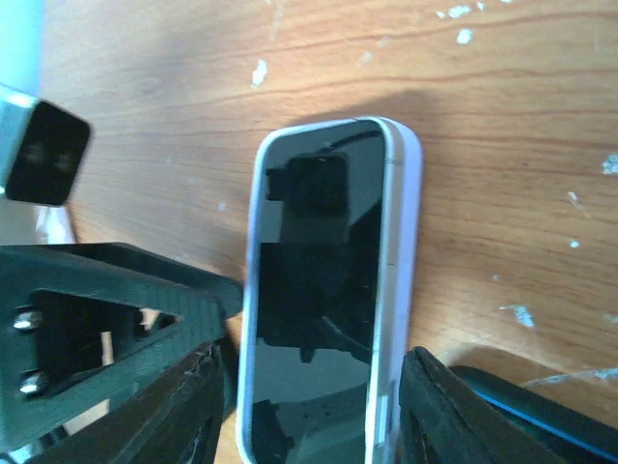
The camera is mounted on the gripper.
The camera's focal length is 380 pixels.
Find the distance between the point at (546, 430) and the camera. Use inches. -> Approx. 3.7 inches.
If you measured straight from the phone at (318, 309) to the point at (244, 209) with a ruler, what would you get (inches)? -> Approx. 3.0 inches.
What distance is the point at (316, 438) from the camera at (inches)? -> Approx. 5.5 inches.
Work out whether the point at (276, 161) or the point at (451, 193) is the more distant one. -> The point at (276, 161).
